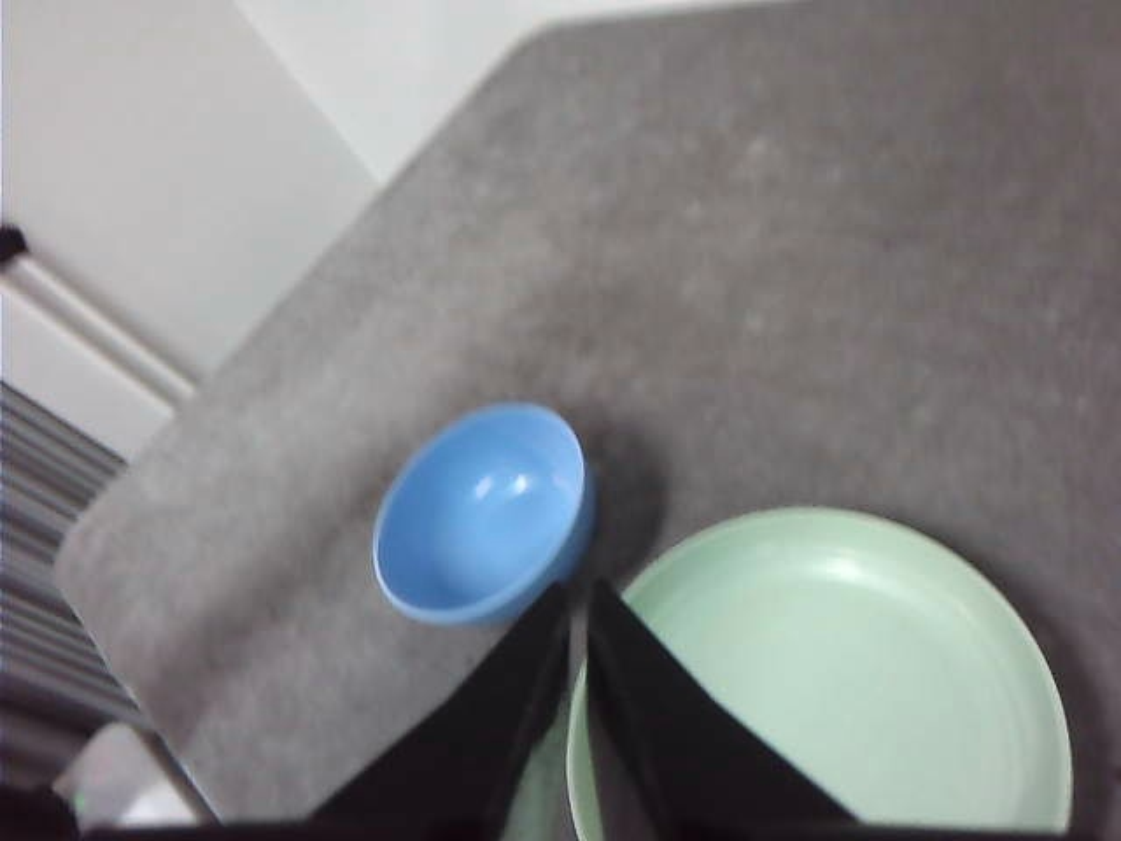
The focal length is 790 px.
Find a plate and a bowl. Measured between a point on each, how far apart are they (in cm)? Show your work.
Plate: pixel (838, 629), depth ≈ 35.4 cm
Bowl: pixel (487, 512), depth ≈ 48.8 cm
Offset in the image plane ≈ 17.5 cm
Depth offset = 48.8 - 35.4 = 13.4 cm
Distance = √(offset in the image plane² + depth offset²) = √(17.5² + 13.4²) = 22.0 cm
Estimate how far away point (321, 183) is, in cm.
145.1
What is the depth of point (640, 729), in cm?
8.0
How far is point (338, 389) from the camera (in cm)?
65.9
